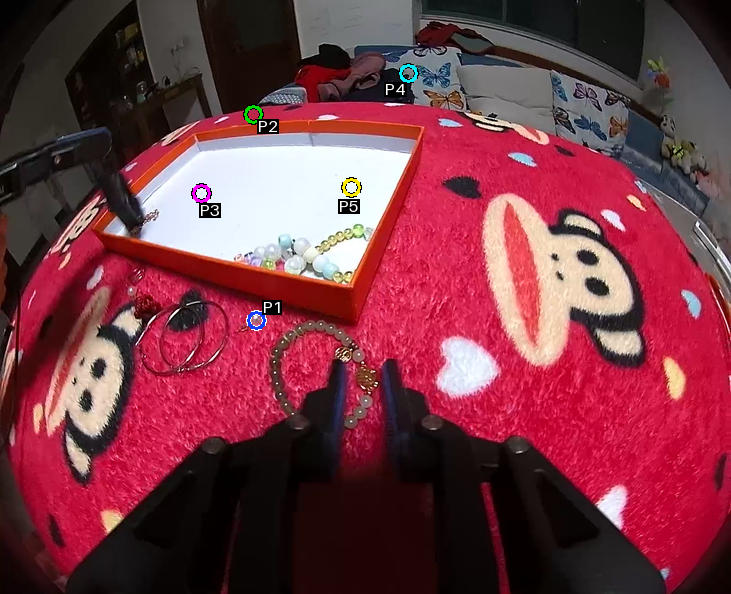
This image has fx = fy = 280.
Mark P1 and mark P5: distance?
~128 mm
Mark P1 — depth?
~143 mm
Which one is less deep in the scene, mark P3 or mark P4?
mark P3
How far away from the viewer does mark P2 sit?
~395 mm
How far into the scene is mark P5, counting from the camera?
~209 mm
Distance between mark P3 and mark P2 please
~286 mm
